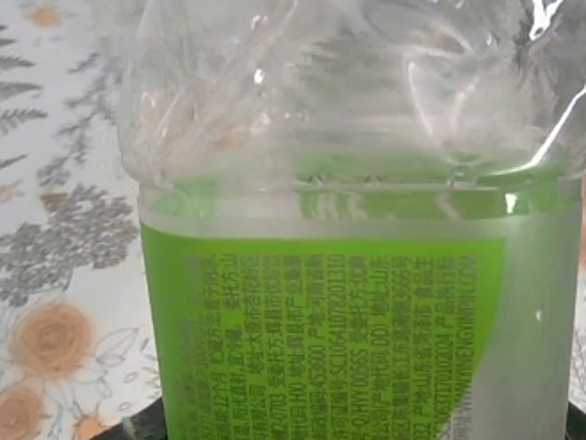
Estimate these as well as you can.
Find the distance between the point at x=211, y=284 and the green label at x=360, y=391. 1.9 cm.
What's the camera-distance offset of the point at x=583, y=341 beyond the point at x=205, y=383? 31.4 cm.
Which of the point at x=111, y=203 or the point at x=211, y=284 is the shorter distance from the camera? The point at x=211, y=284.
Tell me if the green label at x=360, y=391 is nearer to the camera than 10 cm. (yes/no) Yes.
